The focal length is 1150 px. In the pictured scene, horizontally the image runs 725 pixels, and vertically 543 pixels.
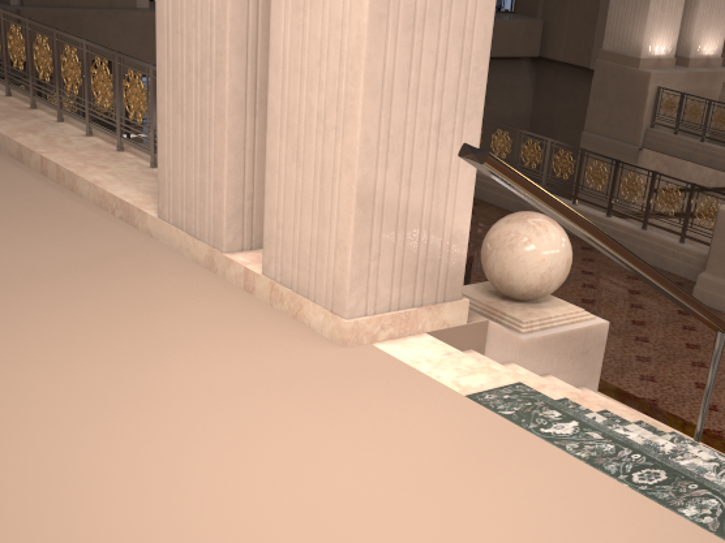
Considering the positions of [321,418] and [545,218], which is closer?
[321,418]

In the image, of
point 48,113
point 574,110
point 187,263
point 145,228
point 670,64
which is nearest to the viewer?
point 187,263

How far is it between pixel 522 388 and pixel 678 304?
1.29m

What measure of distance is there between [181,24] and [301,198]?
4.03ft

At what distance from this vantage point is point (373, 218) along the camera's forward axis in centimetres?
515

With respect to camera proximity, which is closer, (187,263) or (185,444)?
(185,444)

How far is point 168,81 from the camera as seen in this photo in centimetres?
620

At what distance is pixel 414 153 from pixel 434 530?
2.00m

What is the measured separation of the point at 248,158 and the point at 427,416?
193cm

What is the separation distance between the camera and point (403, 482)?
4031mm

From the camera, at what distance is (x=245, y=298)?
5.76 m

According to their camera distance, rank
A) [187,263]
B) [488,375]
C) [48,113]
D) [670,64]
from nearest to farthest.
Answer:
[488,375], [187,263], [48,113], [670,64]

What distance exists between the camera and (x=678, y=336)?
8652mm

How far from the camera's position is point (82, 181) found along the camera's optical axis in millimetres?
7203

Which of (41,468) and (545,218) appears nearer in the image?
(41,468)

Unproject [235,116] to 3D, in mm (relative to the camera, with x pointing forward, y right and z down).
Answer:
(5829, -606, -730)

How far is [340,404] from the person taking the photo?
15.2 feet

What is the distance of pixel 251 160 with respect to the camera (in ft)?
19.5

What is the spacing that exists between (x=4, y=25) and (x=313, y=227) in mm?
4766

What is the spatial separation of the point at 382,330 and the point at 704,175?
10.6m

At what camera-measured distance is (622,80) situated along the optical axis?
15830 millimetres

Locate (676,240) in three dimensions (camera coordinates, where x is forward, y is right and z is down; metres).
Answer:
(10.32, 2.81, -0.29)

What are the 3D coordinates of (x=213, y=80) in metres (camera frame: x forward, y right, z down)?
(5.85, -0.71, -0.90)
